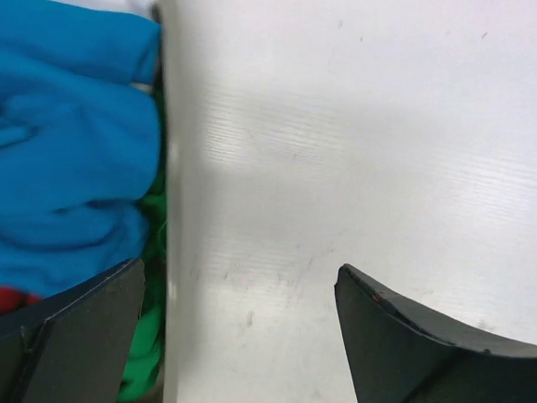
How far to the left or right of where the gripper is pointing is the blue cloth at 57,137? Give it in centimetres.

left: 9.7 centimeters

Please estimate how far the blue cloth at 57,137 lies ahead of the gripper tips along its pointing axis. Give it in centimetres.

about 7.4 centimeters

